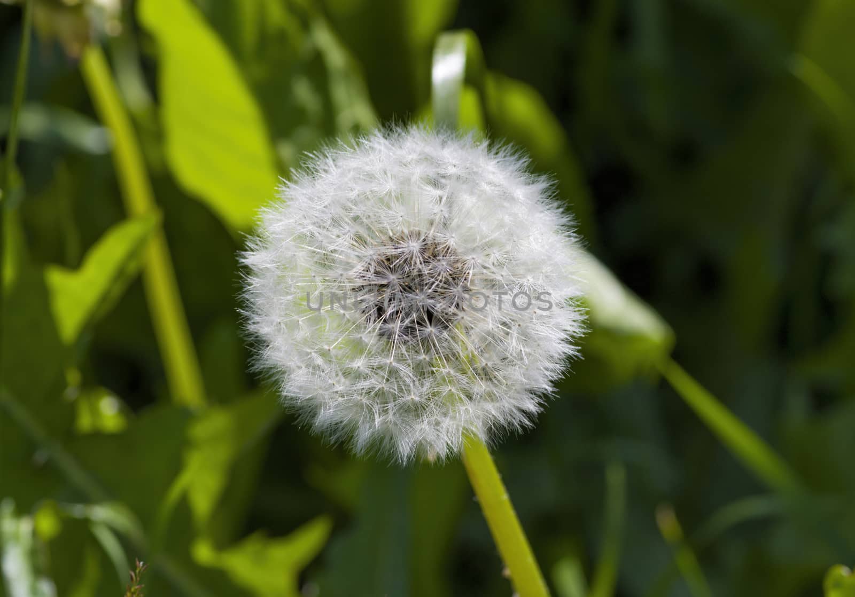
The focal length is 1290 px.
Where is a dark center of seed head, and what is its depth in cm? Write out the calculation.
Position in the image: (412, 287)
Endpoints: (362, 310), (465, 262)
Apparent size = √((465 − 362)² + (310 − 262)²) = 114 px
Actual size ≈ 1.4 cm
Depth = focal length × actual size ÷ apparent size = 1290 × 1.4 ÷ 114 = 15.8 cm
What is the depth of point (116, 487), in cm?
21.0
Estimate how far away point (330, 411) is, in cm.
15.2
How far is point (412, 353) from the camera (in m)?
0.155
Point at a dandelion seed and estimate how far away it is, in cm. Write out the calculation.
Position in the image: (414, 291)
Endpoints: (246, 296), (579, 289)
Apparent size = √((579 − 246)² + (296 − 289)²) = 333 px
Actual size ≈ 4.1 cm
Depth = focal length × actual size ÷ apparent size = 1290 × 4.1 ÷ 333 = 15.9 cm
